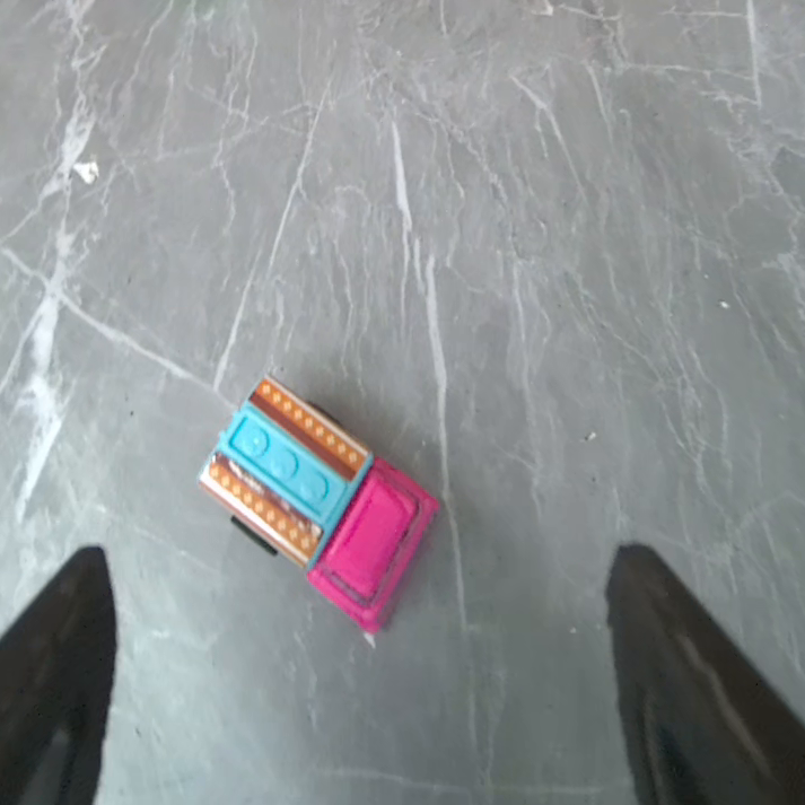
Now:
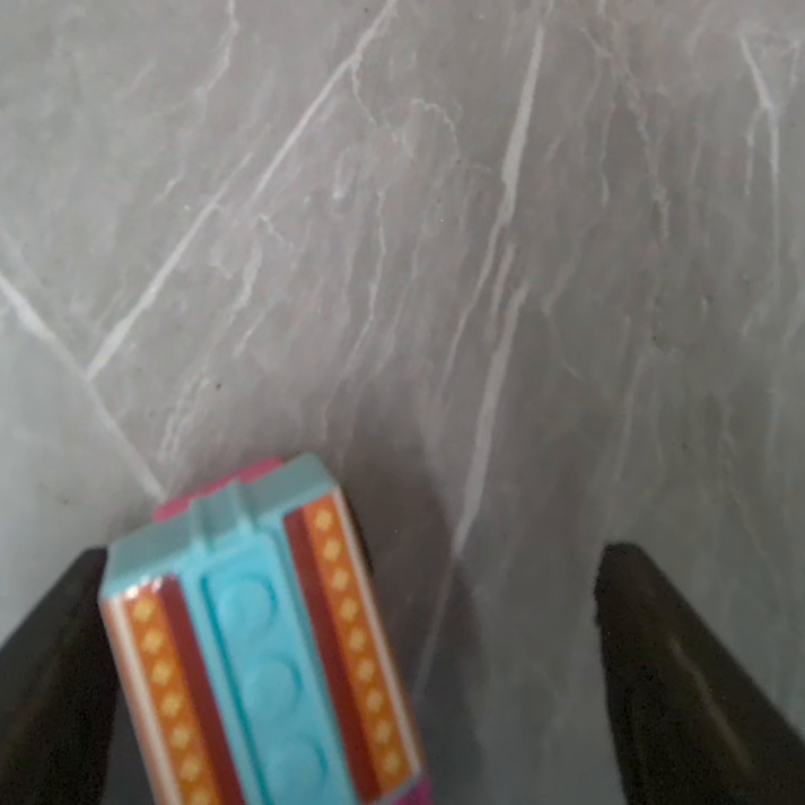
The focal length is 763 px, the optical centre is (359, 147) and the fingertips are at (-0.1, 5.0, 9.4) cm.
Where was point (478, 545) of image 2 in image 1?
[453, 401]
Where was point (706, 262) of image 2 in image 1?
[535, 203]
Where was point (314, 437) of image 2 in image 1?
[341, 376]
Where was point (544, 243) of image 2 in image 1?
[435, 230]
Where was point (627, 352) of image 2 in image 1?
[504, 268]
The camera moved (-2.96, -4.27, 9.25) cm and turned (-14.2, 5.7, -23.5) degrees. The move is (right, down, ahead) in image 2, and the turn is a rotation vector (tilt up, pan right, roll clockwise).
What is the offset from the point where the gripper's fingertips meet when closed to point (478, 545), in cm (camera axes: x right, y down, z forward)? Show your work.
In image 1: (453, 401)
Lens distortion: small
Corrected for the turn = (453, 401) rotated by (14.2, -5.7, 23.5) degrees = (310, 208)
Shift in y = 208 - 545 = -337 px
Pixels from centre = 208 - 147 = 61 px
Depth = (focal length · move down - pixels from centre · move ahead) / shift = (763 · (-4.27) - 61 · 9.25) / (-337) = (-3258.01 - 564.25) / (-337) = -3822.26 / (-337) = 11.3 cm
Right of the camera ≈ 1.8 cm
Down from the camera ≈ 5.5 cm
Offset = (right, down, depth) - fingertips = (1.8, 5.5, 11.3) - (-0.1, 5.0, 9.4) = (1.9, 0.5, 1.9) cm
Between the fingers? maybe
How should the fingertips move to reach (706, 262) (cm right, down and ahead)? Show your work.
In image 1: (535, 203)
Lens distortion: small
Corrected for the turn = (535, 203) rotated by (14.2, -5.7, 23.5) degrees = (461, 68)
Shift in x = 461 - 706 = -245 px
Pixels from centre = 461 - 359 = 102 px
Depth = (focal length · move right - pixels from centre · move ahead) / shift = (763 · (-2.96) - 102 · 9.25) / (-245) = (-2258.48 - 943.5) / (-245) = -3201.98 / (-245) = 13.1 cm
Right of the camera = (x - centre x) · depth / focal length = (706 - 359) · 13.1 / 763 = 6.0 cm
Down from the camera = (y - centre y) · depth / focal length = (262 - 147) · 13.1 / 763 = 2.0 cm
Offset = (right, down, depth) - fingertips = (6.0, 2.0, 13.1) - (-0.1, 5.0, 9.4) = (6.1, -3.0, 3.7) cm
Between the fingers? no
